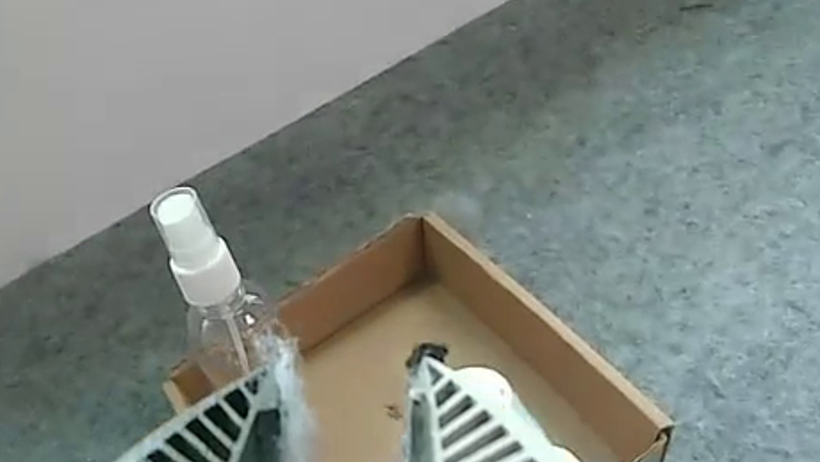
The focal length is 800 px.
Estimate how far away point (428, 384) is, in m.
0.126
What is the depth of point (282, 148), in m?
0.513
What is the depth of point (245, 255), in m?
0.461
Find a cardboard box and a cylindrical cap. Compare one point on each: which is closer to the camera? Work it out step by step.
Cardboard box: at (418, 282), depth ≈ 41.7 cm
Cylindrical cap: at (204, 268), depth ≈ 29.0 cm
Depths: 29.0 < 41.7
Closer: cylindrical cap
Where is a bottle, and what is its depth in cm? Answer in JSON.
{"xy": [230, 318], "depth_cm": 31.6}
